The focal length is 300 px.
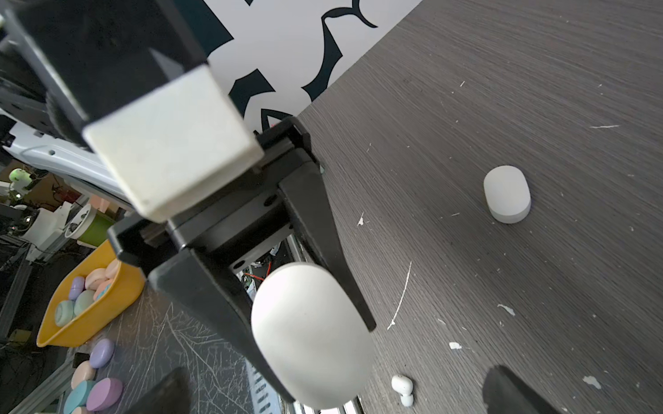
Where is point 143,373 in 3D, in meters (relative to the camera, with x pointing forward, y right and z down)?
(0.515, -0.318, 0.265)

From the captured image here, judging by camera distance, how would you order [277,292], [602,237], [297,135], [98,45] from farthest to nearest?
[602,237]
[297,135]
[277,292]
[98,45]

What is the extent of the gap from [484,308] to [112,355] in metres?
0.66

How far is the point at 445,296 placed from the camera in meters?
0.32

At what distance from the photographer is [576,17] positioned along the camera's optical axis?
39.5cm

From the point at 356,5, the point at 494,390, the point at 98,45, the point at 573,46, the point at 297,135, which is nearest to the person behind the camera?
the point at 98,45

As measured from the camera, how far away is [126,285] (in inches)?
23.78

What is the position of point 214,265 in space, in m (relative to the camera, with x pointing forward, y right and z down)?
(0.145, -0.055, 0.026)

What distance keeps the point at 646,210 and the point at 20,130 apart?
0.65 metres

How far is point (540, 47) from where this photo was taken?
1.320 ft

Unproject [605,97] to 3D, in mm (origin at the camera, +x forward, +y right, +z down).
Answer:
(327, 308, -115)

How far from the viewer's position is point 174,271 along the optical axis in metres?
0.13

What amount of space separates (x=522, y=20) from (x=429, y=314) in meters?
0.43

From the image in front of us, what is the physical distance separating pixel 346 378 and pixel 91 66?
0.12 metres

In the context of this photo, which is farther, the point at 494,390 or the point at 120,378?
the point at 120,378

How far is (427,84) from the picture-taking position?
1.595ft

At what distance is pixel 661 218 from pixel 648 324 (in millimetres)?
91

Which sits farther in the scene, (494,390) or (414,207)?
(414,207)

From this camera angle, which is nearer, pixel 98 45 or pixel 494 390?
pixel 98 45

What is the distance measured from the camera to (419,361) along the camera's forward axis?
12.01 inches

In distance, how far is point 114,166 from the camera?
0.06m

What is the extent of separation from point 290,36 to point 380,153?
0.33m

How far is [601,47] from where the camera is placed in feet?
1.17
